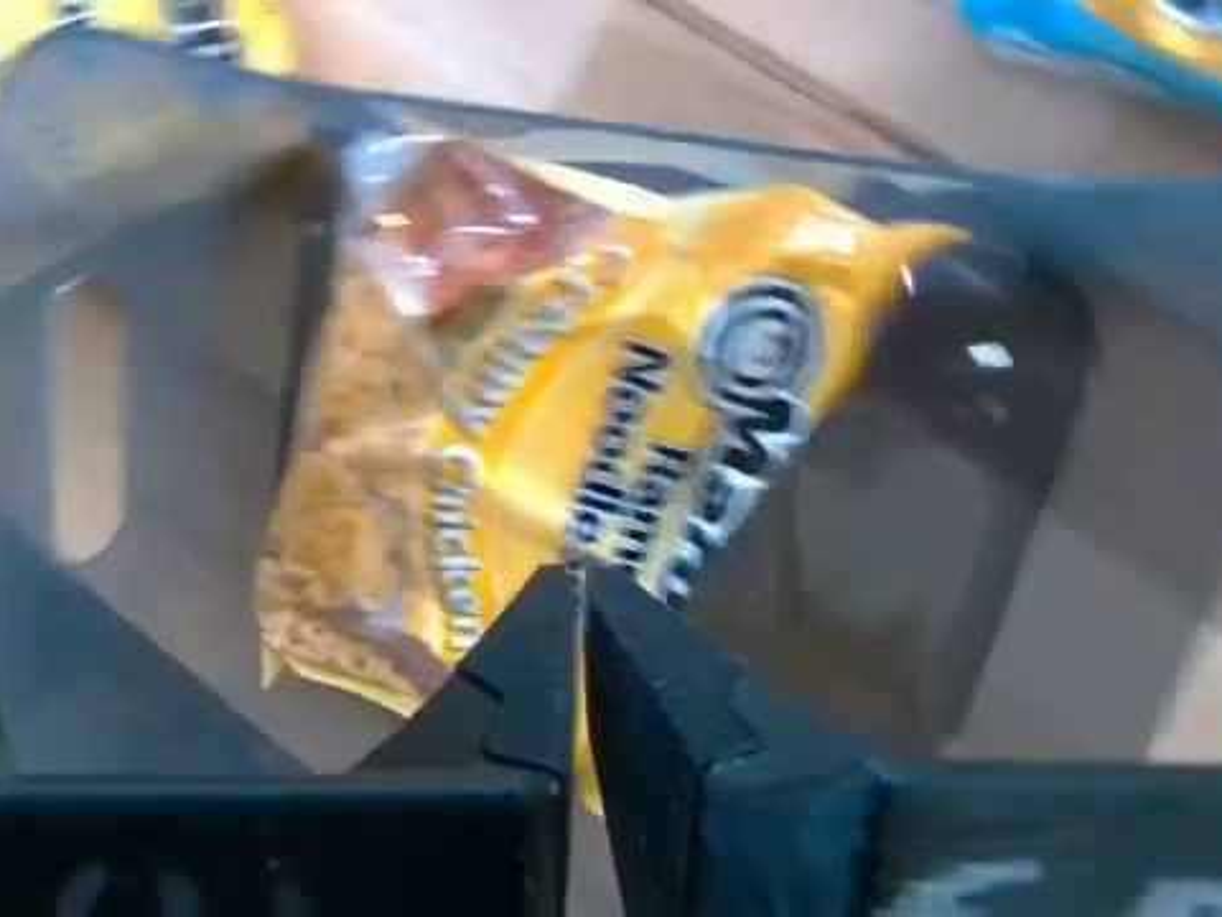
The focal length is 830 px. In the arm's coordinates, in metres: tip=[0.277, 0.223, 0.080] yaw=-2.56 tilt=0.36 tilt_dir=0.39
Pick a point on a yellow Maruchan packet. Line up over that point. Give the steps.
Yellow Maruchan packet: at (510, 406)
Where the gripper would land: (634, 513)
Offset right in the picture ≈ -0.022 m
Offset up in the picture ≈ 0.017 m
Picture right, in the arm's axes = (cos(yaw), sin(yaw)) = (cos(-2.56), sin(-2.56)) = (-0.836, -0.549)
Picture up, in the arm's axes = (-sin(yaw), cos(yaw)) = (0.549, -0.836)
Move = offset right × picture right + offset up × picture up = -0.022 × (-0.836, -0.549) + 0.017 × (0.549, -0.836) = (0.028, -0.002) m
Target = tip + move = (0.277, 0.223) + (0.028, -0.002) = (0.305, 0.221) m
Length of the move = √(0.028² + (-0.002)²) = 0.028 m
Lined up already (within 0.02 m)? 0.028 ≥ 0.02, so no
